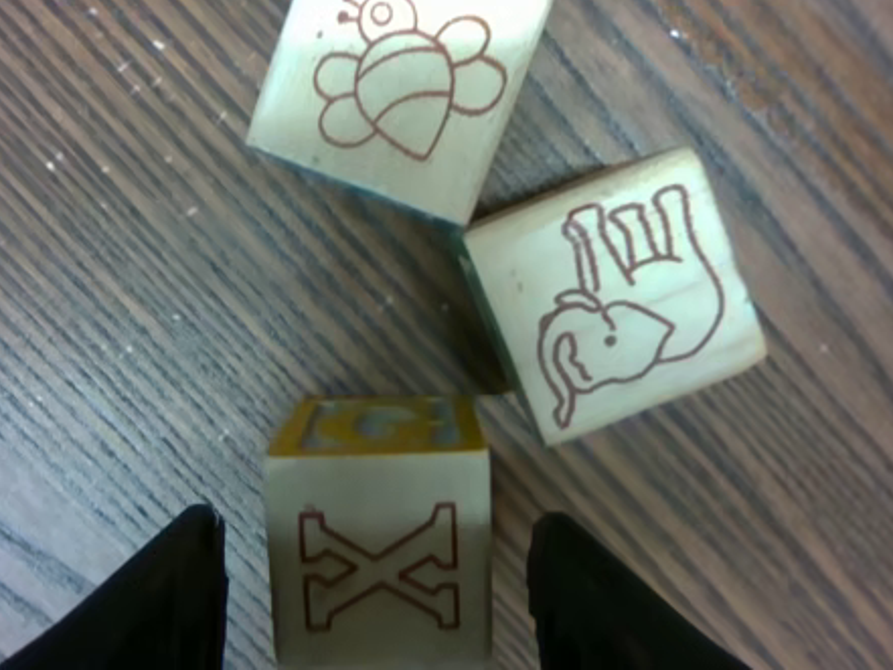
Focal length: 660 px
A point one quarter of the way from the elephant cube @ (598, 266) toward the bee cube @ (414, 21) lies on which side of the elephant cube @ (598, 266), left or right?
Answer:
Left
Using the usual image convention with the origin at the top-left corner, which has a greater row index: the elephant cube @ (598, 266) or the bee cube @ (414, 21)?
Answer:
The elephant cube
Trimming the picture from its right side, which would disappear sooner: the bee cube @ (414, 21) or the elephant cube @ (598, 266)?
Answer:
The elephant cube
